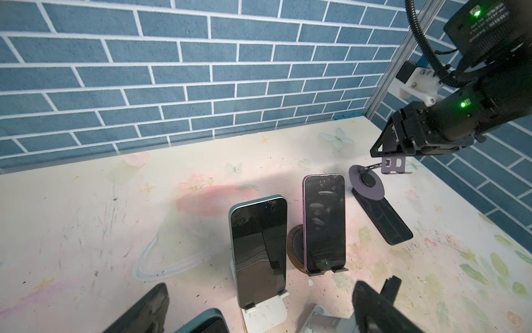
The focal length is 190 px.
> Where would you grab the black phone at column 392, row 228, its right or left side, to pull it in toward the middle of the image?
left
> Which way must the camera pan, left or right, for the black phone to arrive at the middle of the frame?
right
